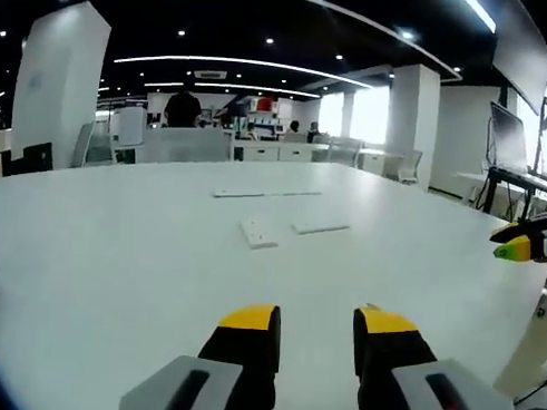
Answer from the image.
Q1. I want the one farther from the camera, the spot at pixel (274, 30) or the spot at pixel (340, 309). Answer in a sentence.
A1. Between the spot at pixel (274, 30) and the spot at pixel (340, 309), the more distant from the lens is the spot at pixel (274, 30).

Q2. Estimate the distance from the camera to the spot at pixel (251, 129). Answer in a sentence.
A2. The range from the camera to the spot at pixel (251, 129) is 6.02 meters.

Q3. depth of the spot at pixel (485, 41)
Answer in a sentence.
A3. Seen from the camera, the spot at pixel (485, 41) lies at a depth of 1.75 meters.

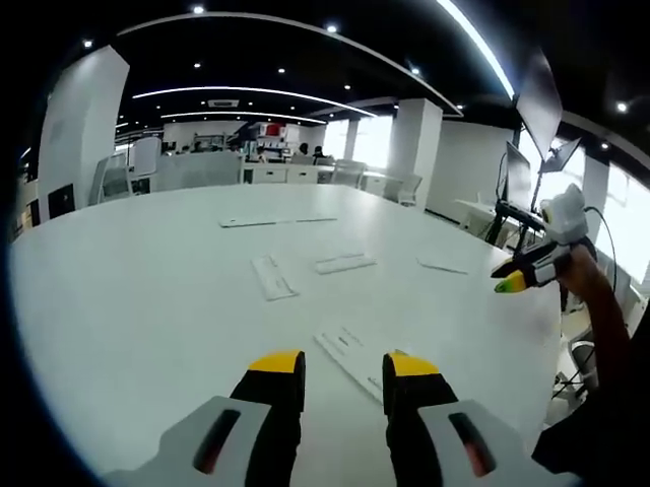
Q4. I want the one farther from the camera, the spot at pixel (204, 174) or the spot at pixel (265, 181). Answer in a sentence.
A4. Between the spot at pixel (204, 174) and the spot at pixel (265, 181), the more distant from the lens is the spot at pixel (265, 181).

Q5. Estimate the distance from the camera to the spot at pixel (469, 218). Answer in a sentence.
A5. The range from the camera to the spot at pixel (469, 218) is 2.03 meters.

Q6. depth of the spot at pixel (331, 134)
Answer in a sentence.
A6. Seen from the camera, the spot at pixel (331, 134) lies at a depth of 5.90 meters.

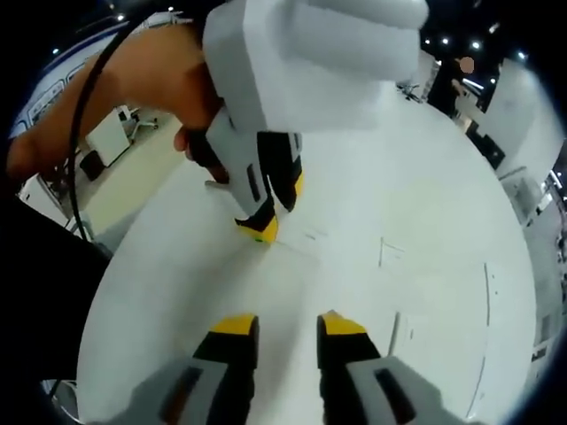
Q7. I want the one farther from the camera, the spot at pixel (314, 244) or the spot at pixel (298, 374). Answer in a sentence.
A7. Between the spot at pixel (314, 244) and the spot at pixel (298, 374), the more distant from the lens is the spot at pixel (314, 244).

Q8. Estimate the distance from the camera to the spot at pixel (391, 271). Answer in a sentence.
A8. The range from the camera to the spot at pixel (391, 271) is 0.18 meters.

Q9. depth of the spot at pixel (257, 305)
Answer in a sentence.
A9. Seen from the camera, the spot at pixel (257, 305) lies at a depth of 0.16 meters.

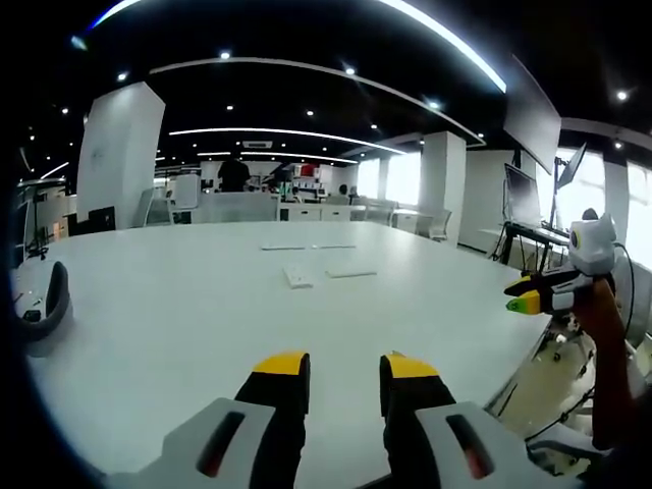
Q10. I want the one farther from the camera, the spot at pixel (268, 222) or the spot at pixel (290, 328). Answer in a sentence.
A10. Between the spot at pixel (268, 222) and the spot at pixel (290, 328), the more distant from the lens is the spot at pixel (268, 222).

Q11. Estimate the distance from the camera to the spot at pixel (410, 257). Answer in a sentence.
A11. The range from the camera to the spot at pixel (410, 257) is 0.63 meters.

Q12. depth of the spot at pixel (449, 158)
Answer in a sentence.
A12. Seen from the camera, the spot at pixel (449, 158) lies at a depth of 3.80 meters.

